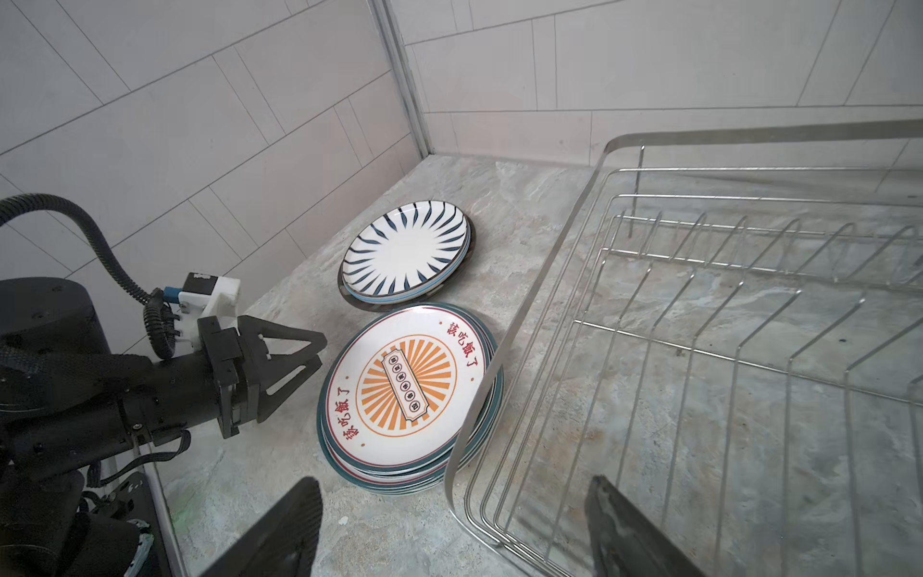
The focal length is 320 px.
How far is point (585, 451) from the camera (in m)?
0.28
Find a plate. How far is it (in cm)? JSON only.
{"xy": [415, 239], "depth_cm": 50.9}
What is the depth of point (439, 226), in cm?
50.7
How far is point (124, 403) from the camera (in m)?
0.23
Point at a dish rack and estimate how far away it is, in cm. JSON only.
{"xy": [709, 351], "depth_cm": 29.7}
